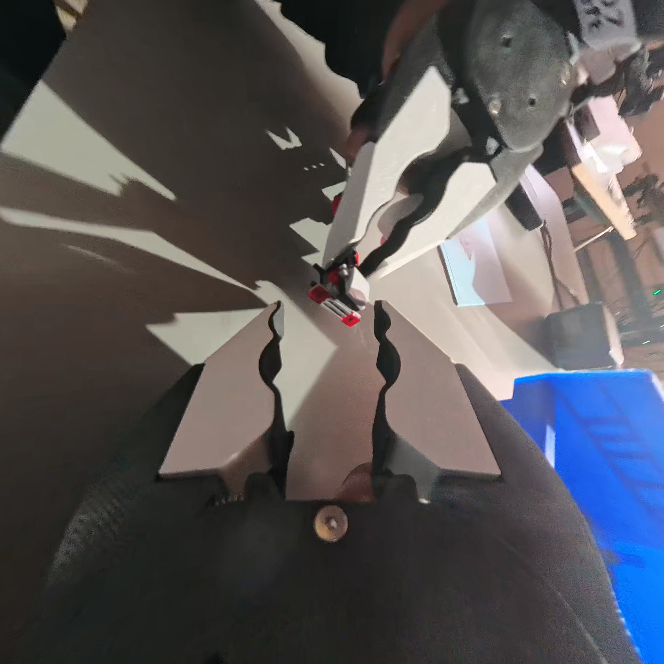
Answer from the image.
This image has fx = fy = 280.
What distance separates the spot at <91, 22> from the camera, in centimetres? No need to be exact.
about 14 centimeters
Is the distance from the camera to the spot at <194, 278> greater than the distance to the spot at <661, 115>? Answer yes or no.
no
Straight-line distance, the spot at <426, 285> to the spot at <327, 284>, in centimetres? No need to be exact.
about 13 centimeters
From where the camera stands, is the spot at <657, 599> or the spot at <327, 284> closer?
the spot at <327, 284>
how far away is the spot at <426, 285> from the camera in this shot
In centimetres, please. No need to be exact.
about 25 centimeters
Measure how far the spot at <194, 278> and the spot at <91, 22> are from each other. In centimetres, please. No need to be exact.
about 14 centimeters
